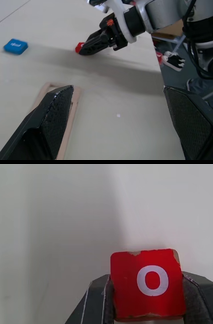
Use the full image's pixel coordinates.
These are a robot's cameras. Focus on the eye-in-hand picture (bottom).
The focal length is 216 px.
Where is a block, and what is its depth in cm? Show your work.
Position in the image: (147, 283)
Opposite edges: (144, 250), (149, 314)
Size in pixels = sqrt((149 - 144)**2 + (314 - 250)**2) = 64 px
Real size ~ 2.9 cm
Distance = focal length * real size / size in pixels = 216 * 2.9 / 64 = 9.8 cm
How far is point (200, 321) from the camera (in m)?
0.07
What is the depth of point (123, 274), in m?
0.10
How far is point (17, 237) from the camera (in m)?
0.12
